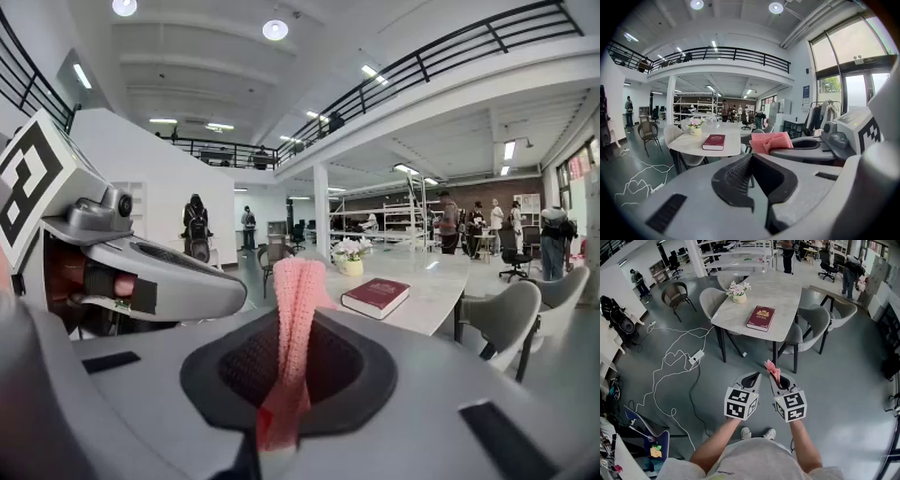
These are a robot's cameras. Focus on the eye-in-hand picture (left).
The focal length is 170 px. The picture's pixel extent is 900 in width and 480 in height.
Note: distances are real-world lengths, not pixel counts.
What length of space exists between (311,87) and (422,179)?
3.210 meters

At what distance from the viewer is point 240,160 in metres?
5.062

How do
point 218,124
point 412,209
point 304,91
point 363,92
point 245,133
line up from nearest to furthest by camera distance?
point 412,209, point 363,92, point 304,91, point 218,124, point 245,133

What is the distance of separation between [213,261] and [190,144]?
391.4 centimetres

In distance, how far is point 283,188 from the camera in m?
6.065

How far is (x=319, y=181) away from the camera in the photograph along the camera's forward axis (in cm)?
383.7

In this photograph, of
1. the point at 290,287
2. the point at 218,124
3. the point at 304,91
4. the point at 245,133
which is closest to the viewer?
the point at 290,287

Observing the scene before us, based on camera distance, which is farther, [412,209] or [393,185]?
[393,185]

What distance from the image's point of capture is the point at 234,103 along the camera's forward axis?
409.6 cm

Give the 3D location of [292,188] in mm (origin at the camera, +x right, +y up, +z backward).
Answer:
(-245, 1875, -6018)

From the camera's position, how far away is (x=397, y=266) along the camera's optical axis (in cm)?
100.3

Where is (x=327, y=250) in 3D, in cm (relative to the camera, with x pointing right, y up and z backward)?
(63.1, -25.5, -395.7)

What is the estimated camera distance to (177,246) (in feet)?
9.311

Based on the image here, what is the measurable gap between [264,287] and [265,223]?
3.579 m

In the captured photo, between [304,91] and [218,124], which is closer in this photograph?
[304,91]

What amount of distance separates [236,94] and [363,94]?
3.585 meters

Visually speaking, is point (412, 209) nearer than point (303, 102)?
Yes

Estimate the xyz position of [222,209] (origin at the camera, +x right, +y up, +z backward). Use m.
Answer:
(-1.703, 0.641, -3.528)

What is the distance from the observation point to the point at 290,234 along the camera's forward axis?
6.242m

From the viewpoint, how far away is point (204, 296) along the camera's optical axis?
100 millimetres

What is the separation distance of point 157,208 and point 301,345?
397.4 centimetres

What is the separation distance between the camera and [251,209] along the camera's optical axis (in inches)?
218.96

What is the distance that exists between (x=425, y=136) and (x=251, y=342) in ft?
13.579
